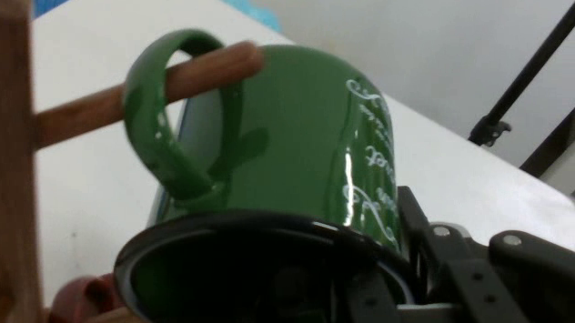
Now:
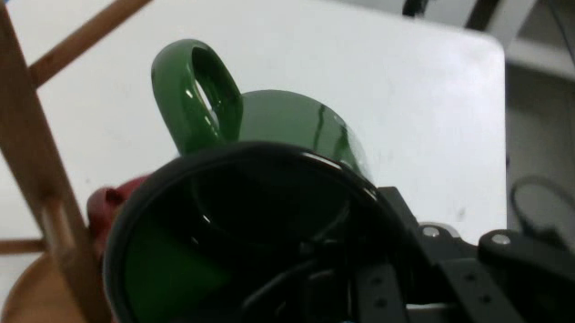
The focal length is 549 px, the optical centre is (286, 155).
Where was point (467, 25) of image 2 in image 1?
[522, 167]
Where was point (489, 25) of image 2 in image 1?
[548, 174]
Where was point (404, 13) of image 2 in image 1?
[470, 139]
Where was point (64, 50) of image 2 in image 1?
[100, 107]
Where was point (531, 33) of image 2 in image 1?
out of view
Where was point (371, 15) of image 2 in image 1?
[446, 133]
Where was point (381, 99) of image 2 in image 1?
hidden
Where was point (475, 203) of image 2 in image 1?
out of view
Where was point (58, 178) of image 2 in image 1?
[25, 277]
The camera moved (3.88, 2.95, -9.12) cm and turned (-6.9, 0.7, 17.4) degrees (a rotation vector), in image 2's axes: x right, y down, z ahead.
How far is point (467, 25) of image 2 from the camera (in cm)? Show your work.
Match in image 1: (522, 167)
Lens distortion: small
Without the rotation = (522, 167) rotated by (6.9, -0.7, -17.4) degrees = (500, 31)
Shift in x = 500 - 467 = 33 px
Pixels from centre = 500 - 286 = 214 px
Depth = (focal length * move right - pixels from centre * move ahead) / shift = (549 * 3.88 - 214 * (-9.12)) / 33 = (2130.12 - (-1951.68)) / 33 = 4081.8 / 33 = 123.7 cm
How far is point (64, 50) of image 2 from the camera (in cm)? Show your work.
Match in image 1: (100, 107)
Lens distortion: small
Without the rotation = (100, 107) rotated by (6.9, -0.7, -17.4) degrees = (74, 100)
Shift in y = 100 - 50 = 50 px
Pixels from centre = 100 - 155 = -55 px
Depth = (focal length * move down - pixels from centre * move ahead) / shift = (549 * 2.95 - (-55) * (-9.12)) / 50 = (1619.55 - 501.6) / 50 = 1117.95 / 50 = 22.4 cm
